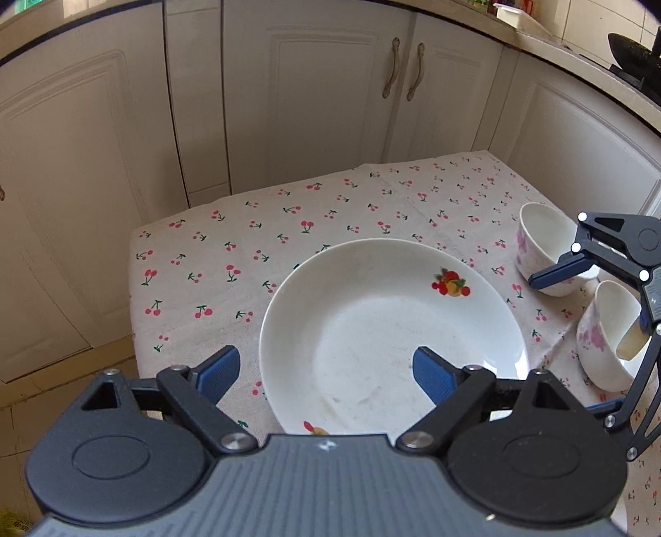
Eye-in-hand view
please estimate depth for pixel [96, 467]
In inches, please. Approximately 1.4in.
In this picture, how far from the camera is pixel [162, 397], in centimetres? Around 9.0cm.
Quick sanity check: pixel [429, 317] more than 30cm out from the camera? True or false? false
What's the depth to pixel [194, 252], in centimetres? Roughly 24.6cm from the viewpoint.
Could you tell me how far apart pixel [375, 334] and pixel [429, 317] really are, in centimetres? Straight line: 4.7cm.
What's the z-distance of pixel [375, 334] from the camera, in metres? It's 0.214m away.
